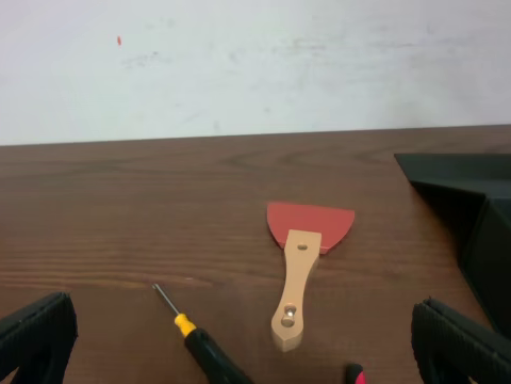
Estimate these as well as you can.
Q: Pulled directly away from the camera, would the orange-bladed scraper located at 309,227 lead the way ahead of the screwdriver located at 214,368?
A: yes
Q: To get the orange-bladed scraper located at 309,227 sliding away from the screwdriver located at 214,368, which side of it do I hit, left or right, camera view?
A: left
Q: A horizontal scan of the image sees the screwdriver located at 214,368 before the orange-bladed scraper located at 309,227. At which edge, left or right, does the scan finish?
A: right
